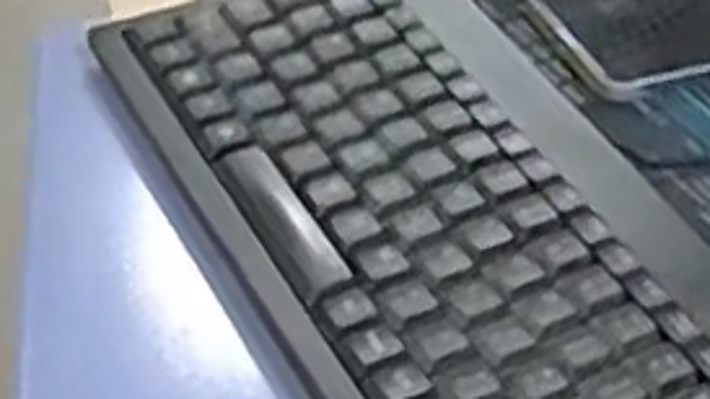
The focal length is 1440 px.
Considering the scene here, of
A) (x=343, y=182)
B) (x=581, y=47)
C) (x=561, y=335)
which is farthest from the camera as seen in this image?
(x=581, y=47)

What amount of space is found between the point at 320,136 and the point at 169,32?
8.1cm

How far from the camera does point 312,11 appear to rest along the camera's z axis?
1.870 ft

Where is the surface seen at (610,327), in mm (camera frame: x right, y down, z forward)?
(80, 40, 452)

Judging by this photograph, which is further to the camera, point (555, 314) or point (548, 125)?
point (548, 125)

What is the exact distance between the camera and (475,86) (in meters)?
0.536

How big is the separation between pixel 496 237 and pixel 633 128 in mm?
115

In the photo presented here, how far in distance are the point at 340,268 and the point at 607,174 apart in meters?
0.104

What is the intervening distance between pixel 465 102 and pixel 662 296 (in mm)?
111

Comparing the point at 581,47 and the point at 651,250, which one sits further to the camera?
the point at 581,47

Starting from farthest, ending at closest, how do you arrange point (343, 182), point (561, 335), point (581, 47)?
1. point (581, 47)
2. point (343, 182)
3. point (561, 335)

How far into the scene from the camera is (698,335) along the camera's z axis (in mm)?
452

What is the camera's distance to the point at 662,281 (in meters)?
0.473

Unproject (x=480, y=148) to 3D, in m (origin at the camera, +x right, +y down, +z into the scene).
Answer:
(0.044, -0.018, 0.509)

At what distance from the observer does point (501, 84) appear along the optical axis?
0.538 meters

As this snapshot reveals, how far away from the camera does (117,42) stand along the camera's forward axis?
56.7cm

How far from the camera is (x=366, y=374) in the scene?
17.26 inches

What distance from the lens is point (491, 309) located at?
458 millimetres

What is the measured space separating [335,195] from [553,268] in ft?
0.258

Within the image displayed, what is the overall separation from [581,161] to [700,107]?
9.8 centimetres

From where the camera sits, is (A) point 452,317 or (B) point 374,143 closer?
(A) point 452,317

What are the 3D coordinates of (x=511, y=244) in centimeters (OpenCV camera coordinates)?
(5.2, 1.5, 47.9)

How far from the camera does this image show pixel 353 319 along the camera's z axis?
1.482 ft
